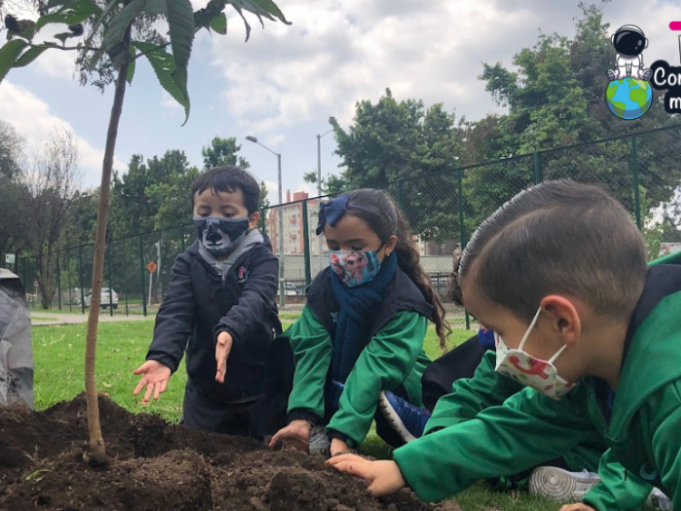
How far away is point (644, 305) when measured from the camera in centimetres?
129

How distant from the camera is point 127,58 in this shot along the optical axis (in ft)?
5.27

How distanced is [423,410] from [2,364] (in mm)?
1945

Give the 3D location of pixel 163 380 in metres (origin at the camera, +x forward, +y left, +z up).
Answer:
(2.30, 0.62, -0.44)

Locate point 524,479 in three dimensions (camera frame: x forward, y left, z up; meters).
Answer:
(2.58, -0.73, -0.89)

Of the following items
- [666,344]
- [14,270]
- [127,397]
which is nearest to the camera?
[666,344]

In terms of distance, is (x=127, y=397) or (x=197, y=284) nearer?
(x=197, y=284)

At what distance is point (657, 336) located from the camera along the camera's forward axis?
3.93ft

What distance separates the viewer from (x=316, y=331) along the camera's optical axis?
9.74 ft

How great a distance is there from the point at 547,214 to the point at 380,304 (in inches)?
61.1

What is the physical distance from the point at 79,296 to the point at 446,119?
1827 cm

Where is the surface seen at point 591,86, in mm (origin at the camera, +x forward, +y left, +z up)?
(22691, -8772, 5891)

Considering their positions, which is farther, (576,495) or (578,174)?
(578,174)

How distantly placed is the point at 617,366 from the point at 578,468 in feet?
4.64

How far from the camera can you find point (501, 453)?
162cm

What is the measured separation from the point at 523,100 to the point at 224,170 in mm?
21819

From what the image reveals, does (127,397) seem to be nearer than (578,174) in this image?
Yes

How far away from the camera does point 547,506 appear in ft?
7.52

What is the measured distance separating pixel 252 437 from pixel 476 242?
6.45 feet

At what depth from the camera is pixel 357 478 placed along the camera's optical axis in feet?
5.65

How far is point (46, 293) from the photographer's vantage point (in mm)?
29829

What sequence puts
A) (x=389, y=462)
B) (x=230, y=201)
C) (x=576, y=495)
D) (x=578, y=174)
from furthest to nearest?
1. (x=578, y=174)
2. (x=230, y=201)
3. (x=576, y=495)
4. (x=389, y=462)

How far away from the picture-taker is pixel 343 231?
2.83 m
